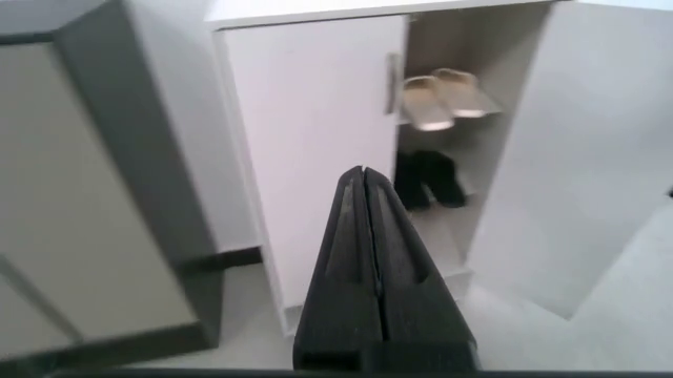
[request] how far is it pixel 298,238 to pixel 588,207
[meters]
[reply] 0.496 metres
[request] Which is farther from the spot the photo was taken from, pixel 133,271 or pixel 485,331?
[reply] pixel 485,331
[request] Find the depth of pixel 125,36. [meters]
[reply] 0.544 metres
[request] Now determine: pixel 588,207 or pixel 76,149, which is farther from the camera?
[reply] pixel 588,207
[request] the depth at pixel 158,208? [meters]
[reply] 0.587 metres
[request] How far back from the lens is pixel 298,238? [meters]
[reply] 0.625 metres
